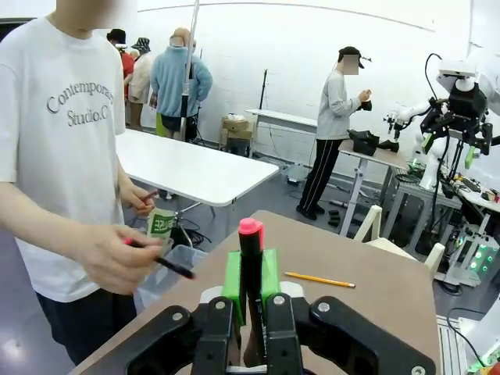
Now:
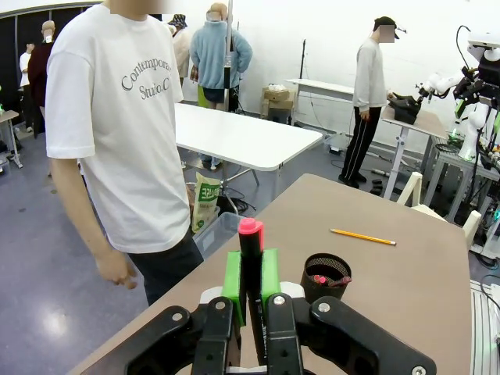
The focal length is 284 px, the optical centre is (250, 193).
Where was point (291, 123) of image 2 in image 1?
[250, 153]
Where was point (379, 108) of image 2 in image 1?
[341, 140]
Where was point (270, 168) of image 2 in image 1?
[222, 203]
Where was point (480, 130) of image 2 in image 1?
[441, 158]
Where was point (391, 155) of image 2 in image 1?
[349, 185]
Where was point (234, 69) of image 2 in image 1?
[193, 97]
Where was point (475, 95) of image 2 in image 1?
[444, 128]
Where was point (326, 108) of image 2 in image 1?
[284, 139]
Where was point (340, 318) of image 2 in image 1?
on the gripper
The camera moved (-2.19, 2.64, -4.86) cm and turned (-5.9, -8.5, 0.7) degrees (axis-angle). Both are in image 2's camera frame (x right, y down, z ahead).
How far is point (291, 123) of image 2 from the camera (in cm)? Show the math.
Match in image 1: (250, 153)
Lens distortion: small
Without the rotation = (250, 153) rotated by (5.9, 8.5, -0.7) degrees = (292, 122)
Disparity in x = 292 − 291 = 1 px, too small to triangulate
Estimated depth ≈ 380.1 cm
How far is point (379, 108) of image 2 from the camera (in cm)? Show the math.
Match in image 1: (341, 140)
Lens distortion: too large to triangulate
Estimated depth ≈ 230.9 cm
